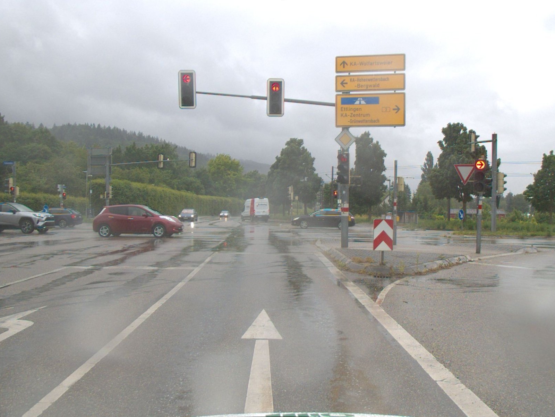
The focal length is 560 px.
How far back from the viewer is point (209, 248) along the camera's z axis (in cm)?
1927

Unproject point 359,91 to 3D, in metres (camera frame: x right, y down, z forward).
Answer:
(3.11, -4.22, 21.14)

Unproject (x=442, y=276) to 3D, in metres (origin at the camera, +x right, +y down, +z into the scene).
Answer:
(3.98, 1.56, 13.49)

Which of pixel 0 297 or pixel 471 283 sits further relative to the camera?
pixel 471 283

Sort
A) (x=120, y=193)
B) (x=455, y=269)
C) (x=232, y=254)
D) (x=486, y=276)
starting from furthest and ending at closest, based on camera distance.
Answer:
(x=120, y=193)
(x=232, y=254)
(x=455, y=269)
(x=486, y=276)

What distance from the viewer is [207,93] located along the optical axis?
2142cm

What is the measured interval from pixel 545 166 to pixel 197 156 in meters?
41.9

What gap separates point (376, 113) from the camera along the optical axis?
2095 cm

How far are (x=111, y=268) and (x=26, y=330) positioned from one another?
267 inches

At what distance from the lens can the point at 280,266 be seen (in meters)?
14.4

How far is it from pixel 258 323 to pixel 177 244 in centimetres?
1499

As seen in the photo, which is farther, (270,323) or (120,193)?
(120,193)

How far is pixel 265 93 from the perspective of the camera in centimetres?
2135

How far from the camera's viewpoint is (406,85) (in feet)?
68.4

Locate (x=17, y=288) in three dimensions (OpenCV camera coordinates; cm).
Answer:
(-468, 137, 1014)

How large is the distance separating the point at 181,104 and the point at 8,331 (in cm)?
1523

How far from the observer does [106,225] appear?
27250 millimetres

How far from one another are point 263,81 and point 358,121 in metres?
3.85

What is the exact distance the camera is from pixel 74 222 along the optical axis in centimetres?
4268

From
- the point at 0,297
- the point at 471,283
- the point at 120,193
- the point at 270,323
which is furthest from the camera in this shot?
the point at 120,193

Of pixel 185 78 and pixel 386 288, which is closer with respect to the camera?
pixel 386 288

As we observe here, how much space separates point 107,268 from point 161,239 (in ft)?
45.4

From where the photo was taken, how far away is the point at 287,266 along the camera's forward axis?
14.3 metres
